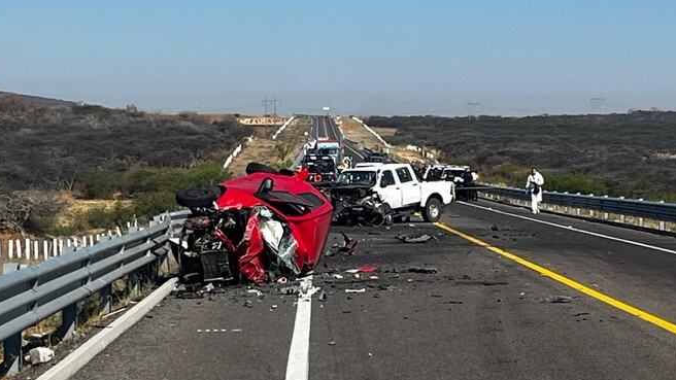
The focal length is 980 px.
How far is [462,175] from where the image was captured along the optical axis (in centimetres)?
5209

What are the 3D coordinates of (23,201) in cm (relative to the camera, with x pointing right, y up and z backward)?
(-1169, -42, -3636)

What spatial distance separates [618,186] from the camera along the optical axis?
57697 millimetres

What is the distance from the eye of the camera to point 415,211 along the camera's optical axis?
31430 mm

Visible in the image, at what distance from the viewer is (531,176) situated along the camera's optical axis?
124ft

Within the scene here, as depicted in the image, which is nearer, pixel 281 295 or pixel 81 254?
pixel 81 254

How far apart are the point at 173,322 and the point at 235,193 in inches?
163

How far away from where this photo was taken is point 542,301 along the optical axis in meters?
12.6

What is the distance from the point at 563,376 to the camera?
8040 millimetres

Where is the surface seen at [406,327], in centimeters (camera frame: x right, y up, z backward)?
(74, -150, -1061)

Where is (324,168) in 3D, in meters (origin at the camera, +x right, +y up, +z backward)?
(-0.69, 1.07, -48.28)

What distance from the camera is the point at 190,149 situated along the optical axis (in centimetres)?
7984

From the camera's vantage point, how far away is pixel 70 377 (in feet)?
26.3

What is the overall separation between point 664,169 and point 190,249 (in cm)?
5699

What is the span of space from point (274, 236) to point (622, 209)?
20.7 meters

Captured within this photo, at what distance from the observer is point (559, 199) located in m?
41.0

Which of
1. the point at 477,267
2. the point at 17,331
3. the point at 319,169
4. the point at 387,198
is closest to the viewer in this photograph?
the point at 17,331

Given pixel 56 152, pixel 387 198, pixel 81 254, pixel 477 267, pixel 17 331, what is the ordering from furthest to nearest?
pixel 56 152 → pixel 387 198 → pixel 477 267 → pixel 81 254 → pixel 17 331

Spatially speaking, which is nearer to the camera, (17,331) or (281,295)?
(17,331)

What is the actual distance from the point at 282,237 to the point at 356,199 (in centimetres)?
1434

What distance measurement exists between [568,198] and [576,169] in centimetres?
3681

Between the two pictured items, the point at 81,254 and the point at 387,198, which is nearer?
the point at 81,254

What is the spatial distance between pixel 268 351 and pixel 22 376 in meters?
2.34
